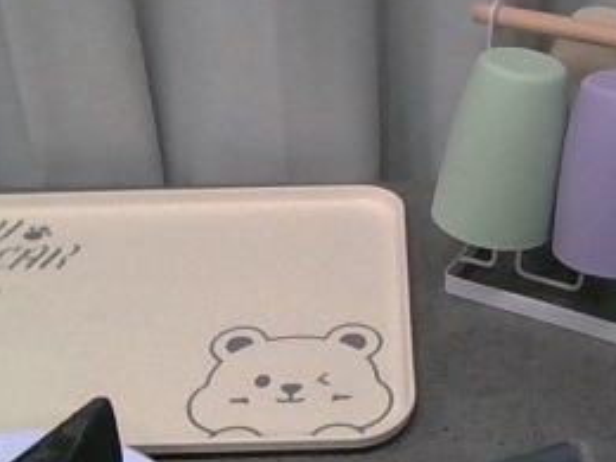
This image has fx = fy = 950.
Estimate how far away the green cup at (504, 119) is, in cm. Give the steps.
Real size ~ 12.1 cm
Edge pixels: (487, 246), (515, 49)
Size in the image = sqrt((515 - 487)**2 + (246 - 49)**2) = 199 px
Depth = focal length * real size / size in the image = 950 * 12.1 / 199 = 57.8 cm
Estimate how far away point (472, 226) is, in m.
0.583
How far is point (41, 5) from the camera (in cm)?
67.4
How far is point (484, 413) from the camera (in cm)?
53.4
